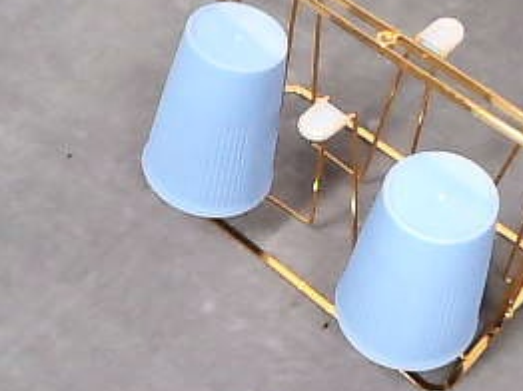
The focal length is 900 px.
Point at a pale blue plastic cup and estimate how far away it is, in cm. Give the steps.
Location: (214, 134)
Edge pixels: (192, 212), (258, 11)
Apparent size = sqrt((258 - 192)^2 + (212 - 11)^2) = 212 px
Physical size: about 11.9 cm
Distance = focal length * physical size / apparent size = 900 * 11.9 / 212 = 50.5 cm
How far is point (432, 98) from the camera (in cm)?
65.1
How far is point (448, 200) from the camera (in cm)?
42.4
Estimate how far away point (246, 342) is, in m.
0.546
